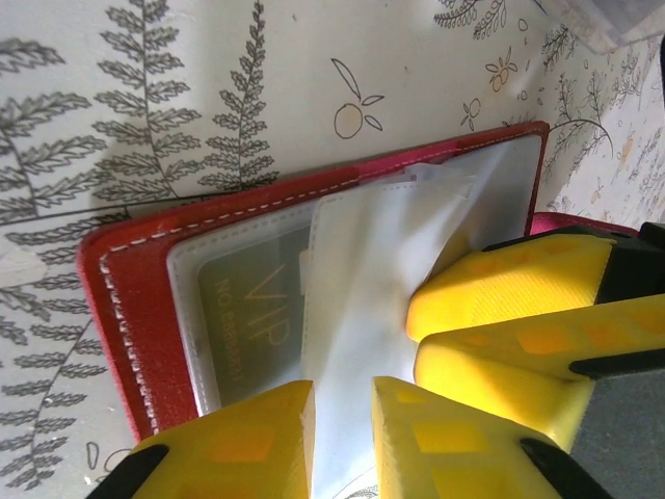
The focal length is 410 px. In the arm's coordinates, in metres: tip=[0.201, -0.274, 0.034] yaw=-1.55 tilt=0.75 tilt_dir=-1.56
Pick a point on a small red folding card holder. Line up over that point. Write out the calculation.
Small red folding card holder: pixel (123, 270)
Spot straight below the gripper: (300, 364)
Error right in the image ~ -0.033 m
Error up in the image ~ 0.040 m
Image right, in the arm's axes = (cos(yaw), sin(yaw)) = (cos(-1.55), sin(-1.55)) = (0.021, -1.000)
Image up, in the arm's axes = (-sin(yaw), cos(yaw)) = (1.000, 0.021)
Move = error right * image right + error up * image up = -0.033 * (0.021, -1.000) + 0.040 * (1.000, 0.021) = (0.039, 0.034) m
Target = tip + move = (0.201, -0.274) + (0.039, 0.034) = (0.240, -0.240) m
Distance to move = sqrt(0.039**2 + 0.034**2) = 0.052 m
Already lined up (within 0.02 m)? 0.052 >= 0.02, so no
